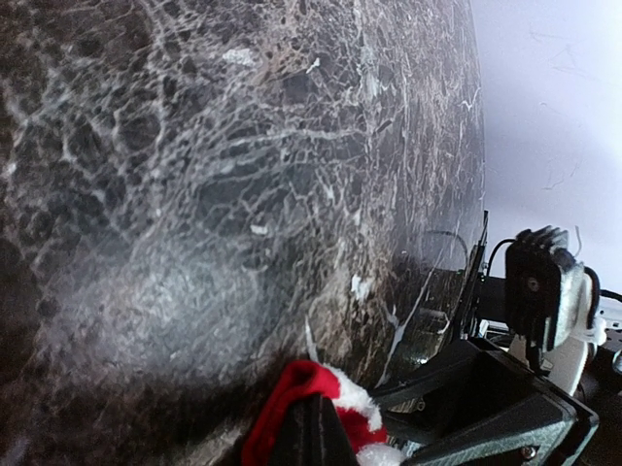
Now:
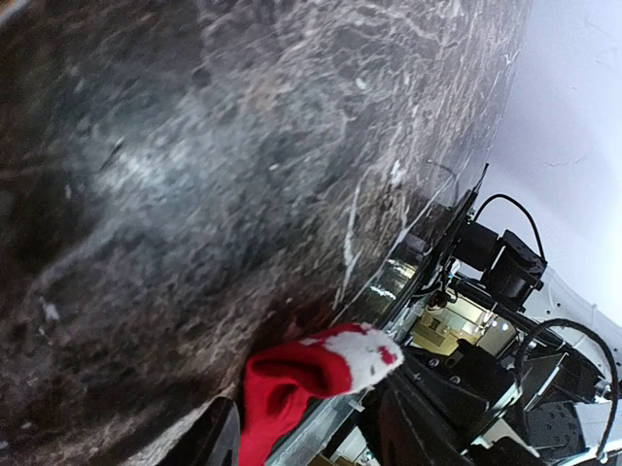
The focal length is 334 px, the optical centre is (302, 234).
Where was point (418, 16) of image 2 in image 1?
[318, 119]
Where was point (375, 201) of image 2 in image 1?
[341, 325]
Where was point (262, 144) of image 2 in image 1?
[147, 341]
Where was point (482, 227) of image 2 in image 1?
[497, 279]
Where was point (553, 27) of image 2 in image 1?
[503, 52]
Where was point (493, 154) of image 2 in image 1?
[489, 199]
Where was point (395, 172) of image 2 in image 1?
[356, 287]
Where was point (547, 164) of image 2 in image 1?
[544, 189]
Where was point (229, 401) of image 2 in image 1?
on the gripper
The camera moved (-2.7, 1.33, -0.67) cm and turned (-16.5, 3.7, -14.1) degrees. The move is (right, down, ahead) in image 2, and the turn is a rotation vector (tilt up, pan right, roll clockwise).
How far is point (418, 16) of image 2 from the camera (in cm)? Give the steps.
Match in image 1: (318, 119)
Lens distortion: too large to triangulate
Depth by eye ≈ 8.6 cm
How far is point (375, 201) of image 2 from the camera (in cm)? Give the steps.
Match in image 1: (341, 325)
Lens distortion: small
Without the rotation = (341, 325) rotated by (16.5, -3.7, 14.1) degrees = (307, 231)
Shift in x = 307 − 375 = -68 px
Pixels from centre = 307 − 302 = 5 px
Depth = (focal length × move right − pixels from centre × move ahead) ÷ shift = (334 × (-2.7) − 5 × (-0.67)) ÷ (-68) = (-901.8 − (-3.35)) ÷ (-68) = -898.45 ÷ (-68) = 13.2 cm
